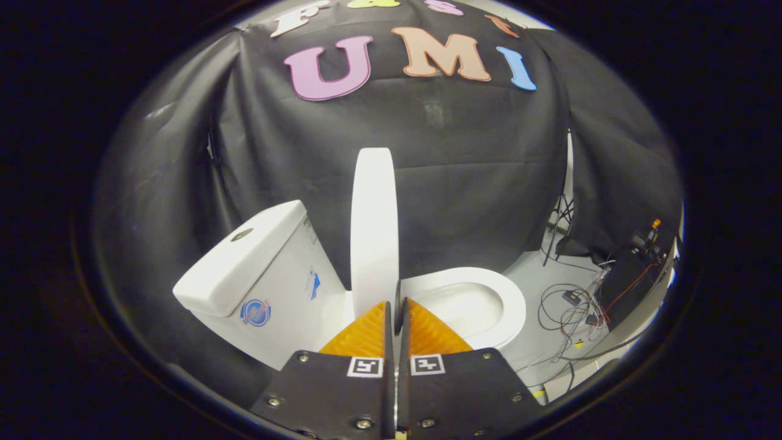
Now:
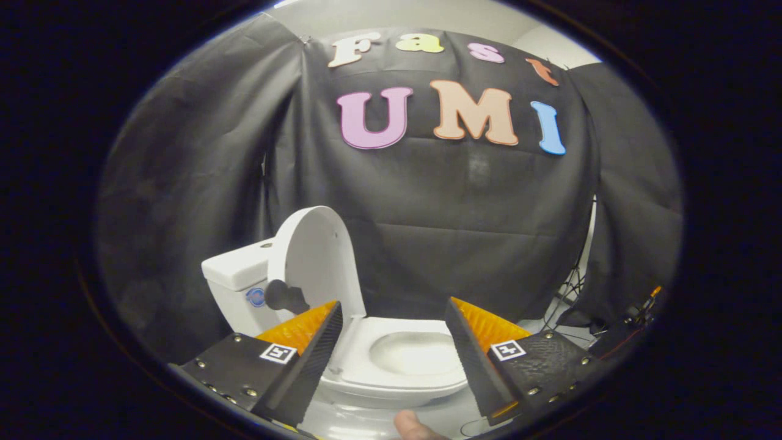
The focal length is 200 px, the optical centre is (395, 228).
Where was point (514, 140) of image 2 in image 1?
[487, 77]
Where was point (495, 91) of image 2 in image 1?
[460, 37]
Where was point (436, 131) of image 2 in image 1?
[406, 69]
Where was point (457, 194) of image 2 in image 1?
[438, 130]
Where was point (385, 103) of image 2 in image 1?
[342, 53]
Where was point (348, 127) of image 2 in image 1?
[301, 82]
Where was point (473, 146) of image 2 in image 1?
[447, 83]
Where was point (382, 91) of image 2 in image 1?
[337, 43]
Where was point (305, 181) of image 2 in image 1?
[263, 150]
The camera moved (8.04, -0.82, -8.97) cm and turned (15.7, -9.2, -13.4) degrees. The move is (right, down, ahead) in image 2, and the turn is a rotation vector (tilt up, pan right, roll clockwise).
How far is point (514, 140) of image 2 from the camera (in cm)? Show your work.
Same point in image 1: (487, 77)
Lens distortion: too large to triangulate
Estimated depth ≈ 66.7 cm
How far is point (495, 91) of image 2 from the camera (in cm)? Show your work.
Same point in image 1: (460, 37)
Lens distortion: too large to triangulate
Estimated depth ≈ 61.3 cm
